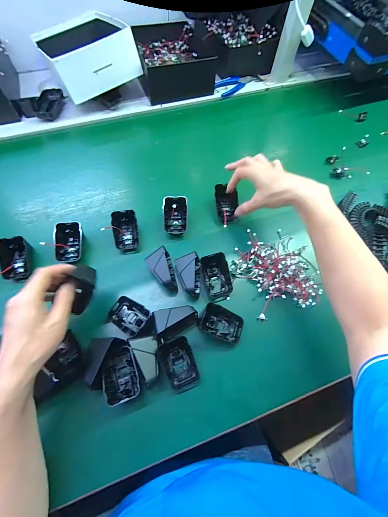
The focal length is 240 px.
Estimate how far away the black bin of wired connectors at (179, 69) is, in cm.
68.7
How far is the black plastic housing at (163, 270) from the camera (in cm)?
39.2
